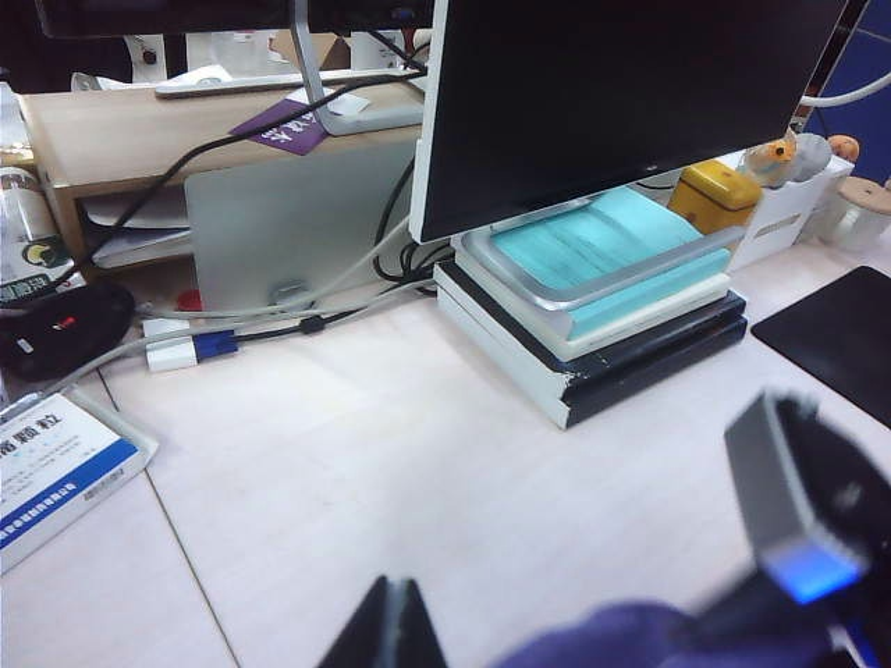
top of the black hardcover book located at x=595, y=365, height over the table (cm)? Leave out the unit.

5.0

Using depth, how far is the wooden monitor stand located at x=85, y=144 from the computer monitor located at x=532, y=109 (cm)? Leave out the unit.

42.6

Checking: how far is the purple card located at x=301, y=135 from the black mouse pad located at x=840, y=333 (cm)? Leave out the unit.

67.1

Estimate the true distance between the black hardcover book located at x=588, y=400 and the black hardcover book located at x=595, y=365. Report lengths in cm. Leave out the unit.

3.3

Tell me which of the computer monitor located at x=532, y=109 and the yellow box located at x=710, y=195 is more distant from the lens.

yellow box

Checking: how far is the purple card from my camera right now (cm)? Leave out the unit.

66.5

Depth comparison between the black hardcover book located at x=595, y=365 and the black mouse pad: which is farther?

black mouse pad

